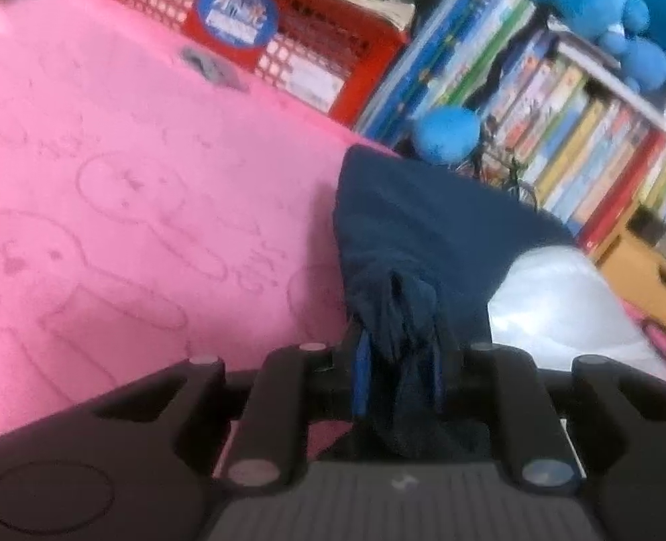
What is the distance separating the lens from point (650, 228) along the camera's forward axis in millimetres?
583

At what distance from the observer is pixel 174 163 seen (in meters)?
0.30

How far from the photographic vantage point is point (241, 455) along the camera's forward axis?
7.0cm

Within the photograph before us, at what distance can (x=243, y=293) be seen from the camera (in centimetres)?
24.2

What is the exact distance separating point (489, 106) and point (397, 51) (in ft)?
0.46

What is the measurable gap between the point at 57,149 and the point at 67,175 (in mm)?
25

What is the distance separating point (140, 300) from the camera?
0.20 metres

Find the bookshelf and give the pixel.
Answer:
(605, 146)

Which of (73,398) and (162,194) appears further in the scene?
(162,194)

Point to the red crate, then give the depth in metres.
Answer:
[269,5], 0.500 metres

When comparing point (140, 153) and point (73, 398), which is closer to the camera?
point (73, 398)

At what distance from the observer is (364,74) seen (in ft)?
1.71

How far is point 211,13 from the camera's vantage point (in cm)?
51.2

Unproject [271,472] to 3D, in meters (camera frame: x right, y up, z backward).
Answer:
(-0.009, -0.029, -0.066)

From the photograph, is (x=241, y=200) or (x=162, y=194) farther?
(x=241, y=200)

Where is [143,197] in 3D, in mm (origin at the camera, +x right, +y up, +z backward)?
(-104, 37, -256)

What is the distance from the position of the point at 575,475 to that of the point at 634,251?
644 mm

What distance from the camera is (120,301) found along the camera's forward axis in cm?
19.3

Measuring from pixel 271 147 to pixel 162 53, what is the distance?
165mm
